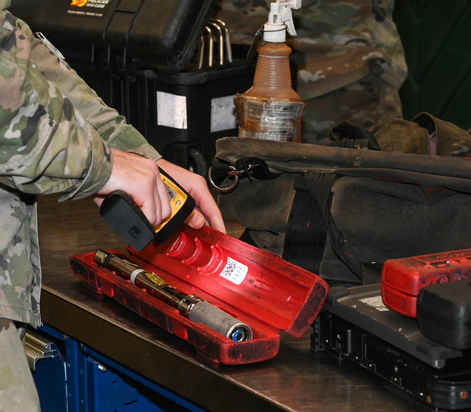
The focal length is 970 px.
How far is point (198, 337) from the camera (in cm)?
121.7
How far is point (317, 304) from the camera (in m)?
1.221
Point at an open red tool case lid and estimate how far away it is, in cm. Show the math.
Pixel: (219, 285)
Edge pixels: (70, 262), (318, 310)
Size in pixels = sqrt((318 - 70)**2 + (310 - 262)**2) = 253 px
Actual size ~ 34.4 cm
Distance from the camera = focal length * actual size / size in pixels = 970 * 34.4 / 253 = 131.9 cm
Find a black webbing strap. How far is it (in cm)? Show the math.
Pixel: (315, 226)
Edge pixels: (305, 173), (318, 272)
Size in pixels = sqrt((318 - 305)**2 + (272 - 173)**2) = 100 px
Actual size ~ 14.2 cm
Distance from the camera = focal length * actual size / size in pixels = 970 * 14.2 / 100 = 137.7 cm
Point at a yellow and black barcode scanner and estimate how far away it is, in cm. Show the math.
Pixel: (138, 221)
Edge pixels: (107, 223), (194, 204)
Size in pixels = sqrt((194 - 107)**2 + (223 - 204)**2) = 89 px
Actual size ~ 10.9 cm
Distance from the camera = focal length * actual size / size in pixels = 970 * 10.9 / 89 = 118.8 cm
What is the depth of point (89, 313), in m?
1.358
